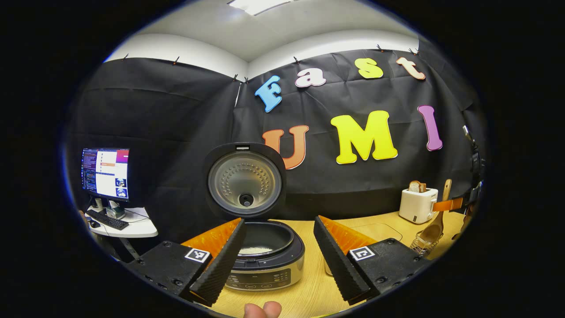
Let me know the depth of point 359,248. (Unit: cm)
6.4 centimeters
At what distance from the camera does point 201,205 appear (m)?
0.788 meters
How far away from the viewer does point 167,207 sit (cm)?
60.2 centimeters
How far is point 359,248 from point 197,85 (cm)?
121.6 centimeters
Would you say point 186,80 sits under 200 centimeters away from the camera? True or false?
True
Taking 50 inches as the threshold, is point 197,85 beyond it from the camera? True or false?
False
